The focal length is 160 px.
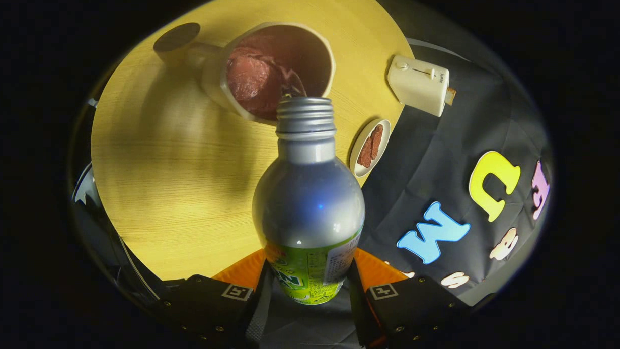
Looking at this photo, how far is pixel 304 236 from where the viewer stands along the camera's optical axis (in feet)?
0.228

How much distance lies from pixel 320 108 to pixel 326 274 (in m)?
0.111

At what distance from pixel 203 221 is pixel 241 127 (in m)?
0.190

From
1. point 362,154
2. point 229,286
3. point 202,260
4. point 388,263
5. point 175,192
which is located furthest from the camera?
point 388,263

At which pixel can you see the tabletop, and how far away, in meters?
[177, 186], 0.175 meters

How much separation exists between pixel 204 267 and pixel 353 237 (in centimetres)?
39.9

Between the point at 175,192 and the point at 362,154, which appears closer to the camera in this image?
the point at 175,192

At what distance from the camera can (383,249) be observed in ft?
2.353

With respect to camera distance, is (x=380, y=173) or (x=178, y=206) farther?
(x=380, y=173)

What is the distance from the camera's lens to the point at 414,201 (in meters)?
0.644

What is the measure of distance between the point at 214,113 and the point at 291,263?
20.0 centimetres

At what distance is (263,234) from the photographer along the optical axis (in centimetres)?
7.9

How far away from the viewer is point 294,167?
0.249ft

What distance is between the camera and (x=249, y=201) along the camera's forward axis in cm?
28.3

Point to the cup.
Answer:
(277, 67)

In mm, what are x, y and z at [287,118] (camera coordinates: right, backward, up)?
(-10, -71, 29)

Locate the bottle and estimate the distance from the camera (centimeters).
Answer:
(308,206), 6.9 centimeters

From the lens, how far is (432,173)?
1.945 ft

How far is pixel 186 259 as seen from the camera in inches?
8.94

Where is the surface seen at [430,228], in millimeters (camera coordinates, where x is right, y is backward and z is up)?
(573, -587, -285)
